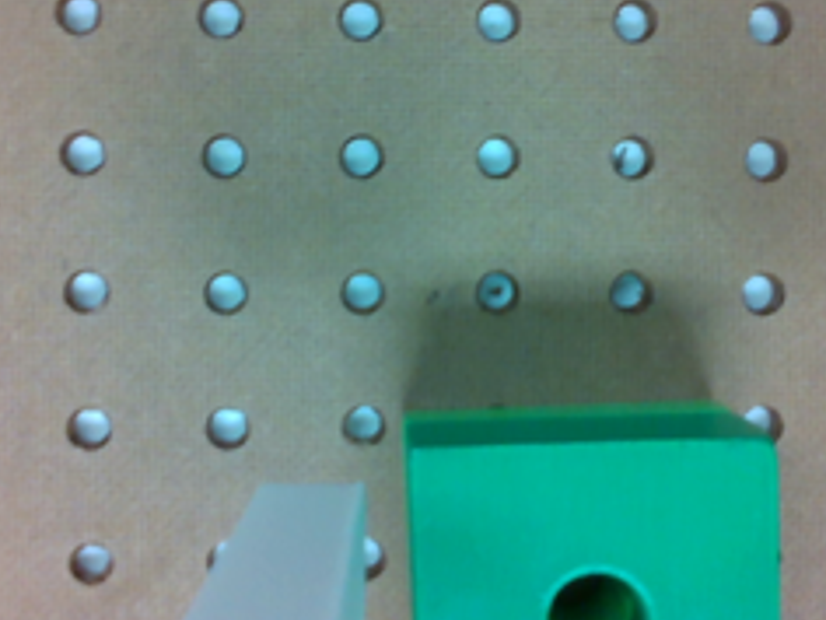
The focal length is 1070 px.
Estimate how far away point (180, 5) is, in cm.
19.5
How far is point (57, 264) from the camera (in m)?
0.197
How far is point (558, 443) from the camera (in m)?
0.174
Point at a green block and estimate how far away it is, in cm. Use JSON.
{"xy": [582, 534], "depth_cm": 17.4}
